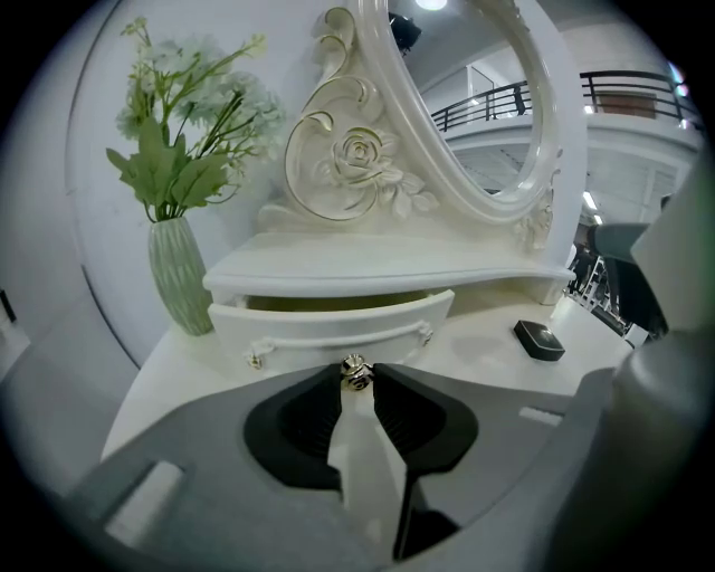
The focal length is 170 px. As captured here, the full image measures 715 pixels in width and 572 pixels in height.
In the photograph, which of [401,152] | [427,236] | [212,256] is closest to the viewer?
[212,256]

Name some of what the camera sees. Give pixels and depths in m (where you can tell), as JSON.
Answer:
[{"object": "white dressing table", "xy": [469, 351], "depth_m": 0.175}, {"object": "drawer", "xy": [335, 324], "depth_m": 0.105}, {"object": "small black box", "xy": [540, 340]}, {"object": "small metal knob", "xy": [355, 371]}, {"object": "oval mirror", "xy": [476, 99]}]

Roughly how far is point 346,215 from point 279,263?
0.410 feet

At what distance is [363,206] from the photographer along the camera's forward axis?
8.18 inches

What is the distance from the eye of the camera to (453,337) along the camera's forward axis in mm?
195

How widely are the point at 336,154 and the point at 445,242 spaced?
20.8cm

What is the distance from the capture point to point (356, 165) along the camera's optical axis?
167mm

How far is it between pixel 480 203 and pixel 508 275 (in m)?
0.134

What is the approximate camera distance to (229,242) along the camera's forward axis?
0.624 feet

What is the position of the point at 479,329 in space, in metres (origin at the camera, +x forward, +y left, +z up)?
(0.209, -0.179, -0.064)

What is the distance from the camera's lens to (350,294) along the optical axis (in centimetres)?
10.3

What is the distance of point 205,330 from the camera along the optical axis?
5.99 inches

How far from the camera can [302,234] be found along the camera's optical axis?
0.201 m

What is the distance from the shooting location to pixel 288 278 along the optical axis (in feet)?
0.325

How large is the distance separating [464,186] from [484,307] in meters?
0.207

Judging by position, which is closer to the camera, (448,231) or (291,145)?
(291,145)

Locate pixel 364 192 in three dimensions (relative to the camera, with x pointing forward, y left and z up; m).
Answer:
(0.197, -0.010, 0.117)

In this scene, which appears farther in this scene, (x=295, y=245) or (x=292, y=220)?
(x=292, y=220)
